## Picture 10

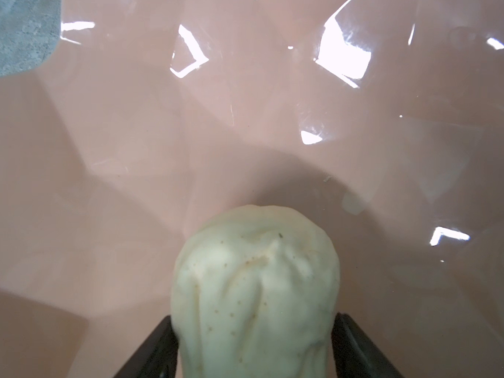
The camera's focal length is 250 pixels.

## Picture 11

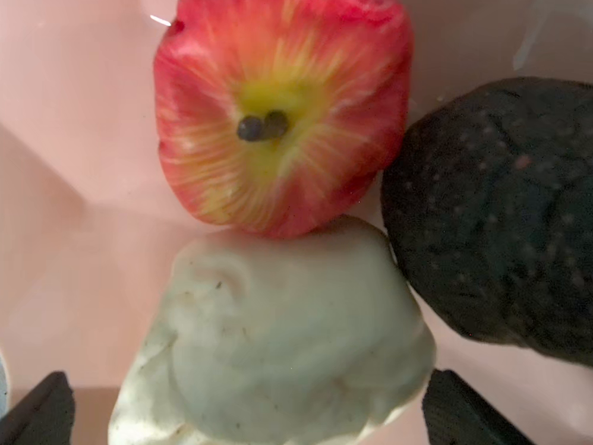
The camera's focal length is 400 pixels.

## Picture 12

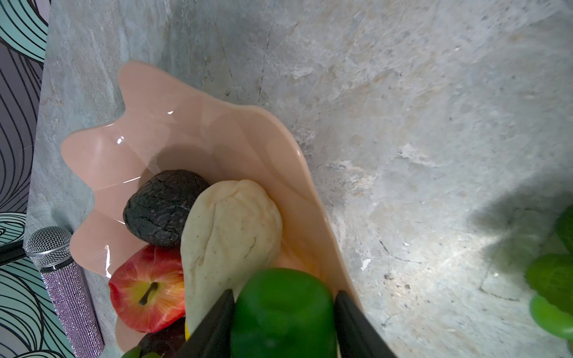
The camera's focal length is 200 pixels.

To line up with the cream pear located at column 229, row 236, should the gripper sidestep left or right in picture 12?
left
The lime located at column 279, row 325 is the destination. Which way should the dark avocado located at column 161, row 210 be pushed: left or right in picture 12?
right
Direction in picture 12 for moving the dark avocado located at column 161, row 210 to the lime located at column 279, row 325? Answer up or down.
down
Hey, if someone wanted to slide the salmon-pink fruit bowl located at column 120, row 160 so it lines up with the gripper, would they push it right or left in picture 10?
right
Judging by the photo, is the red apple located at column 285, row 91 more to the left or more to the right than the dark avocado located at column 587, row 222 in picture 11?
left
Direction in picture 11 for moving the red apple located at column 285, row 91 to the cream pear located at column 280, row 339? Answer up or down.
down
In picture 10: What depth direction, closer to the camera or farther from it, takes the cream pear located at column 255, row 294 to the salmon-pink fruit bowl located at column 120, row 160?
farther
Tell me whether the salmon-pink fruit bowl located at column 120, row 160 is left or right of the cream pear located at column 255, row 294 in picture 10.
left
